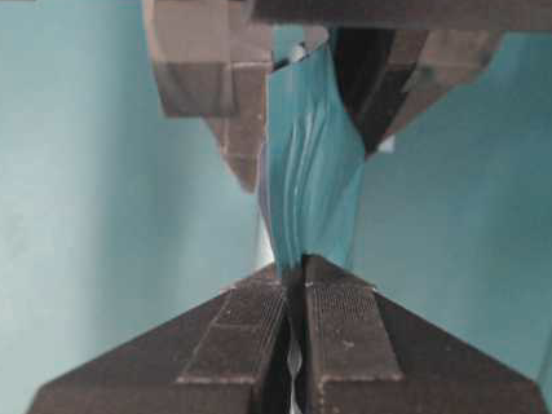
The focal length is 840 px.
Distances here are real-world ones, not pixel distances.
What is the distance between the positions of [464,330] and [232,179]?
0.391ft

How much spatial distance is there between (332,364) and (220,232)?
0.23 metres

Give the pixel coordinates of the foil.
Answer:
(313, 174)

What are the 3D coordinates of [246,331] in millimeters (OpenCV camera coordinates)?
(-4, 16, 109)

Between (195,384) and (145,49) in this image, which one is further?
(145,49)

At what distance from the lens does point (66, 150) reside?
0.31 metres

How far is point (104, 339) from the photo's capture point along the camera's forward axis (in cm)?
34.4

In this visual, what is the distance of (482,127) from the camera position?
312 millimetres

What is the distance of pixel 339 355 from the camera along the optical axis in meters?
0.10

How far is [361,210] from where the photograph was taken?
325 mm

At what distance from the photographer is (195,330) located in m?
0.11

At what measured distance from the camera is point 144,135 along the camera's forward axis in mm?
308

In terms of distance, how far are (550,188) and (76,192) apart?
18.1 centimetres

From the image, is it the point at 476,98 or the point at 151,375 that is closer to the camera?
the point at 151,375

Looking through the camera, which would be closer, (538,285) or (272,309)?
(272,309)

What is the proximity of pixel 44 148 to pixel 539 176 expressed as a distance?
18.6 centimetres

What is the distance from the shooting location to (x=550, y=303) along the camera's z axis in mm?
346

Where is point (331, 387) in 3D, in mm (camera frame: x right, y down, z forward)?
(6, 20, 90)
